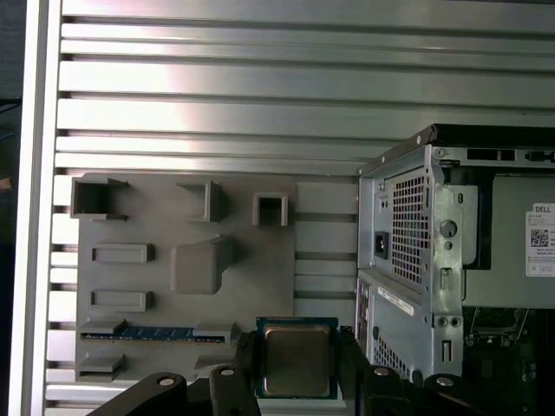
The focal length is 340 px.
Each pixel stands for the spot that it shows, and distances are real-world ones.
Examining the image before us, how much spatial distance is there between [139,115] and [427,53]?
1.013 ft

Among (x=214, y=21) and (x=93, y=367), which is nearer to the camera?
(x=93, y=367)

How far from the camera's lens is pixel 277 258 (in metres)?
0.347

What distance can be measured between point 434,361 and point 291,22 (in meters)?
0.338

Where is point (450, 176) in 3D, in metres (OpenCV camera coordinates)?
(0.094, -0.020, 0.185)

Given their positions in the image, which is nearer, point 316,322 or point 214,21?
point 316,322

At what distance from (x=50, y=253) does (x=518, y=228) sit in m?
0.407

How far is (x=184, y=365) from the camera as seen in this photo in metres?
0.343

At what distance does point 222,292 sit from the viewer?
0.345m

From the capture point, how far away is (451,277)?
18.2 centimetres

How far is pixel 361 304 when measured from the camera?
328mm

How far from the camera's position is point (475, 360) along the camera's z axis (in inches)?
13.18

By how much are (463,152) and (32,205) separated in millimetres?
395

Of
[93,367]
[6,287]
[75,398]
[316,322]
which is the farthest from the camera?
[6,287]

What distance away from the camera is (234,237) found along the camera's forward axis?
0.346 m

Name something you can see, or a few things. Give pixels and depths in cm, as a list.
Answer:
- cpu (297, 358): 15.0 cm

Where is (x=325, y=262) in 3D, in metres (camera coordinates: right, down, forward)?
(0.049, 0.051, 0.353)

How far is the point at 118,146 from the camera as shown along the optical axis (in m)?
0.353
